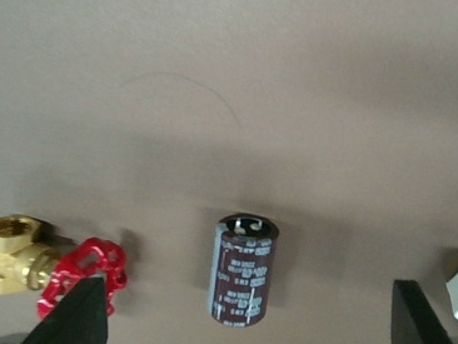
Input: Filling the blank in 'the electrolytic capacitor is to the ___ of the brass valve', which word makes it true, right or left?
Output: right
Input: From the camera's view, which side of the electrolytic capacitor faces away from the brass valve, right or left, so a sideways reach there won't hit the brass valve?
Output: right
